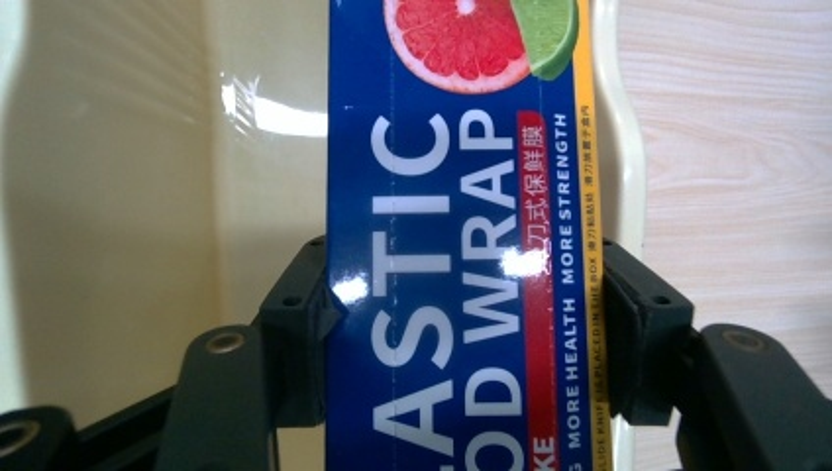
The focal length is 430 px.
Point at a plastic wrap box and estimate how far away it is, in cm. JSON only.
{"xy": [462, 197], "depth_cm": 8.3}
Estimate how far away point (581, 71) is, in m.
0.085
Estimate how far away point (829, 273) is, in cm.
35.6
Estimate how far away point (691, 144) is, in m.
0.308
